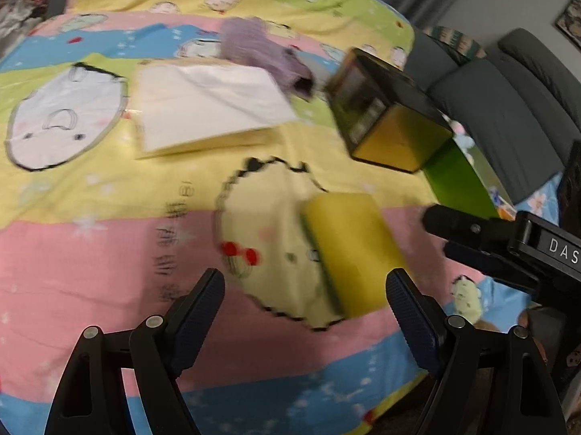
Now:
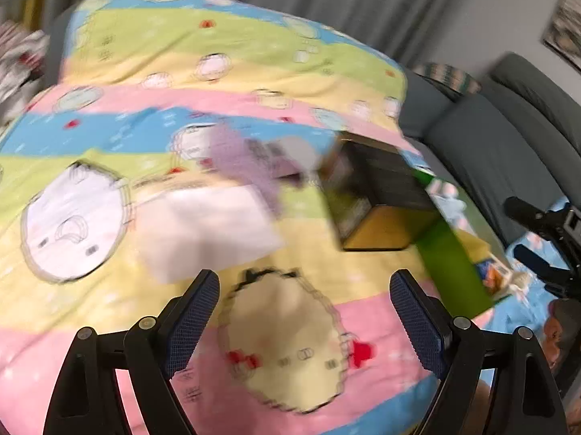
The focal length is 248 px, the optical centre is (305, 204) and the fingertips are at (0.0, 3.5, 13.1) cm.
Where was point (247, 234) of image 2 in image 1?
[259, 105]
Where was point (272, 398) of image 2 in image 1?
[276, 304]
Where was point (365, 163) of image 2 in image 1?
[378, 72]
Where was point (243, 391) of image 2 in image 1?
[240, 292]
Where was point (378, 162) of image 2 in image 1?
[391, 75]
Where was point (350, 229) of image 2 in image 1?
[361, 134]
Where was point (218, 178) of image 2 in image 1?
[229, 62]
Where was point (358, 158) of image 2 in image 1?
[370, 69]
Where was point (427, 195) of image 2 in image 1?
[440, 116]
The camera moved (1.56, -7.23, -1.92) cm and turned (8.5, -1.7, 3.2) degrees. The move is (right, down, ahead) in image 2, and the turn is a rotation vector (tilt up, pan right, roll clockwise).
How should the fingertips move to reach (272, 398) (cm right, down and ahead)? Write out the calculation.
Match in image 1: (276, 304)
Lens distortion: too large to triangulate
Depth by eye ≈ 15.6 cm
Right of the camera ≈ -2.7 cm
Down from the camera ≈ 15.9 cm
Offset = (right, down, depth) − fingertips = (-2.7, 15.9, 15.6) − (0.0, 3.5, 13.1) = (-2.7, 12.4, 2.5) cm
Between the fingers? no
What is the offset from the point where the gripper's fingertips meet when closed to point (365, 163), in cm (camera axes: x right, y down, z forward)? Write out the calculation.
Match in image 1: (378, 72)
Lens distortion: too large to triangulate
Depth by eye ≈ 29.5 cm
Right of the camera ≈ 7.3 cm
Down from the camera ≈ -5.0 cm
Offset = (right, down, depth) − fingertips = (7.3, -5.0, 29.5) − (0.0, 3.5, 13.1) = (7.3, -8.5, 16.4) cm
Between the fingers? no
